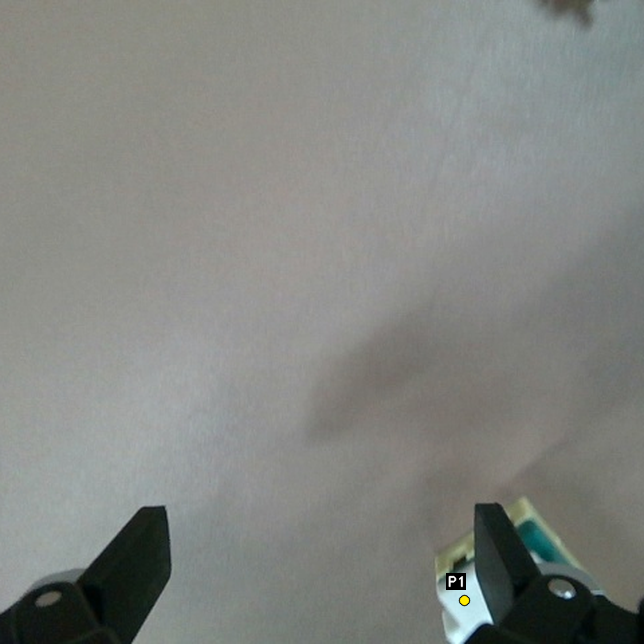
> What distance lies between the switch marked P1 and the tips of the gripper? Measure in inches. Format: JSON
{"estimate_in": 2.5}
